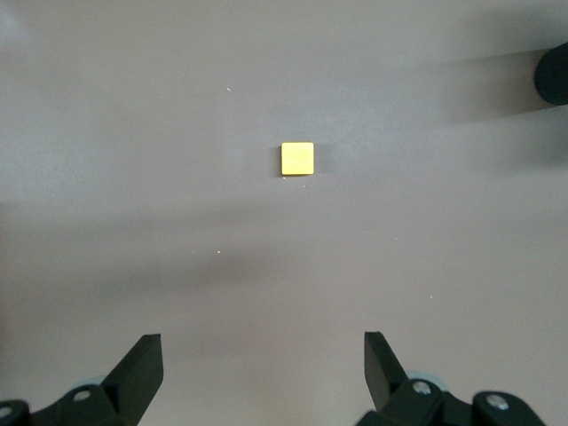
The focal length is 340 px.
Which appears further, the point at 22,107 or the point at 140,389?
the point at 22,107

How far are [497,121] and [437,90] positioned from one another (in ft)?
0.384

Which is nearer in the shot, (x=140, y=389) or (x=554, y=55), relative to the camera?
(x=140, y=389)

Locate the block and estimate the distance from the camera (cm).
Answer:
(296, 159), 53.9 cm

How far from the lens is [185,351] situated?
2.052 feet

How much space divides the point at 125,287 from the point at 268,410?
1.148 ft

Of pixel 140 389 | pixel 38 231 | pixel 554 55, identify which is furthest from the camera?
pixel 38 231

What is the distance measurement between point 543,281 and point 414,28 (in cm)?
50.1

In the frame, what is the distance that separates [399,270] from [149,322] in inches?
18.08

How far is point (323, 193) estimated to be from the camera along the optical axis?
0.591m

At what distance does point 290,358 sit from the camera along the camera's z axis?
0.631 metres

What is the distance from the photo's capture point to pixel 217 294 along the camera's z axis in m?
0.612

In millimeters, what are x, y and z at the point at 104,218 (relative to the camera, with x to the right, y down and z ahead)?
(-315, 8, 591)

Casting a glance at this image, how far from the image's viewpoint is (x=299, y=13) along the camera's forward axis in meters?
0.548

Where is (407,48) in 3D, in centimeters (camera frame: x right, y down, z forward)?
(19.9, -27.2, 55.8)

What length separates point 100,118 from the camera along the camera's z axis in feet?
1.863

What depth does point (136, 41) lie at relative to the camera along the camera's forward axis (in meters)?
0.551

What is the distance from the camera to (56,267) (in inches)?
23.68
